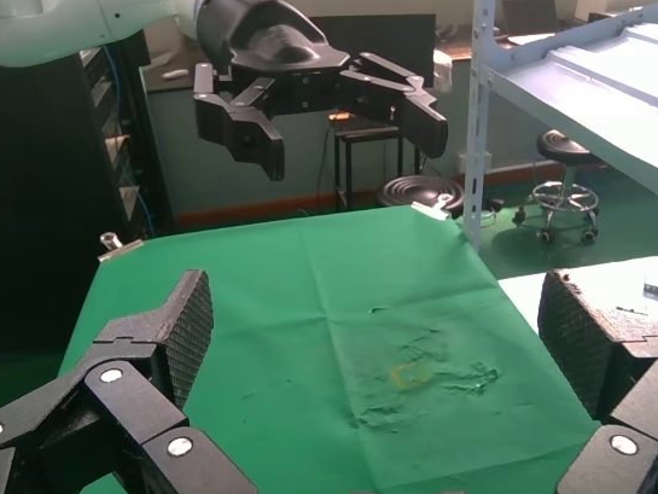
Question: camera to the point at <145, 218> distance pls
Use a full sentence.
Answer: Looking through the camera, the point at <145, 218> is about 2.16 metres away.

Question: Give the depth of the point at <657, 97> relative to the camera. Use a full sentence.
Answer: The camera sees the point at <657, 97> at a depth of 0.50 metres.

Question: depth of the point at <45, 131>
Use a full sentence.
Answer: From the lens, the point at <45, 131> is about 1.52 metres away.

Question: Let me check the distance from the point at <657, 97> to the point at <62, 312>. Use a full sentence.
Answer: Going straight from the point at <657, 97> to the point at <62, 312> covers 1.80 metres.

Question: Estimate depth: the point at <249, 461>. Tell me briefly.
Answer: The depth of the point at <249, 461> is 0.50 metres.

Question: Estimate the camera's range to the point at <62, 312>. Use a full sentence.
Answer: The camera's distance to the point at <62, 312> comes out to 1.78 metres.

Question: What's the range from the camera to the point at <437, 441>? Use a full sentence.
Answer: Looking through the camera, the point at <437, 441> is about 0.51 metres away.

